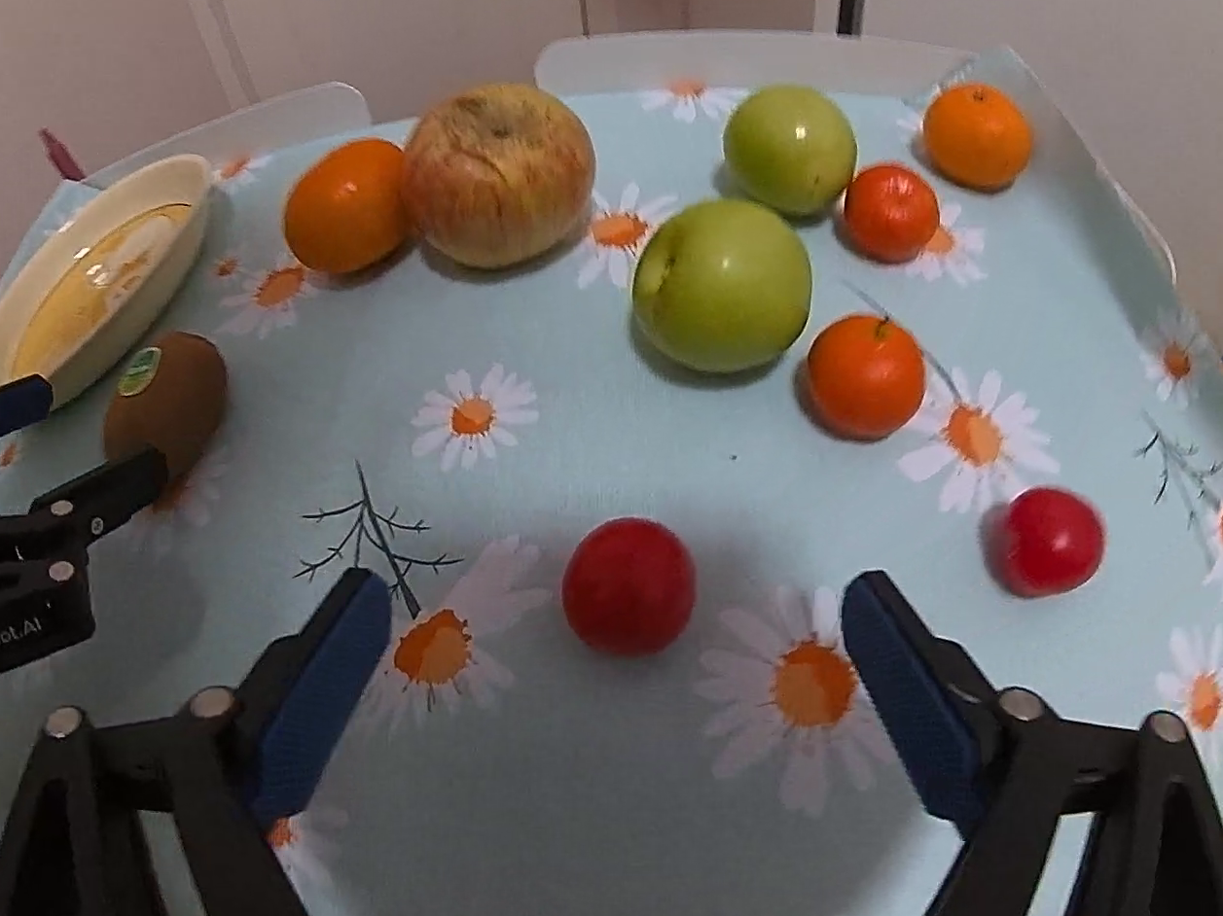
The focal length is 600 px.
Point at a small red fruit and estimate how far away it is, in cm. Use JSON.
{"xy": [629, 587], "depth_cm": 12.5}
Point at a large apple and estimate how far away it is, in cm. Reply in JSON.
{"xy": [720, 285], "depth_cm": 15.2}
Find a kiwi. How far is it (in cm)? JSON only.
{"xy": [169, 399], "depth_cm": 16.3}
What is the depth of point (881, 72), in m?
0.278
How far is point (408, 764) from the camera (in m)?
0.125
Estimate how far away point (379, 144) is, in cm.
20.9
